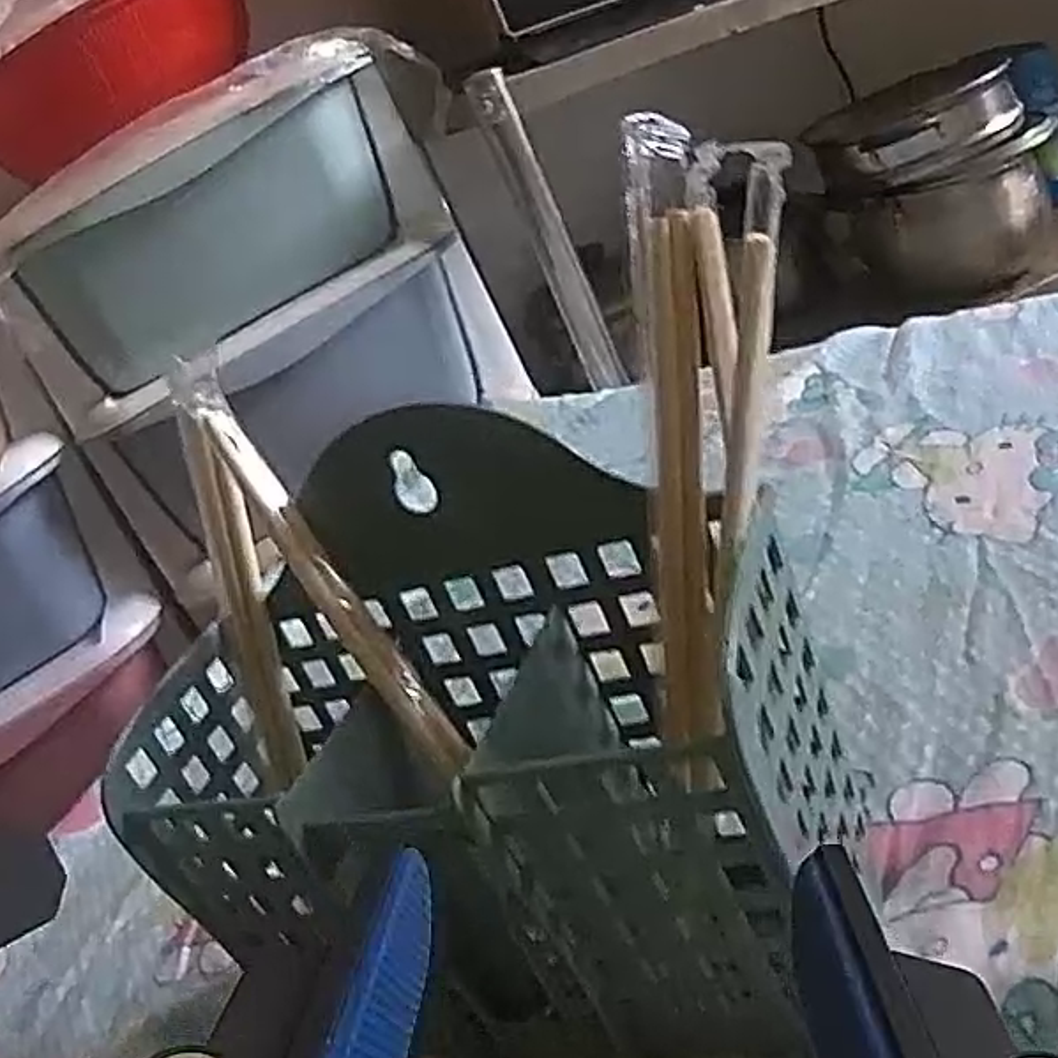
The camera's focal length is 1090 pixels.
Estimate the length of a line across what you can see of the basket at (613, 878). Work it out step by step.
Real size: about 12.5 cm
Edges: (436, 953), (630, 485)
Apparent size = sqrt((630 - 436)^2 + (953 - 485)^2) = 507 px
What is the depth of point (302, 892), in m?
0.257
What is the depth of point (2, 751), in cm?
80.4
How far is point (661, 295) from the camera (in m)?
0.225
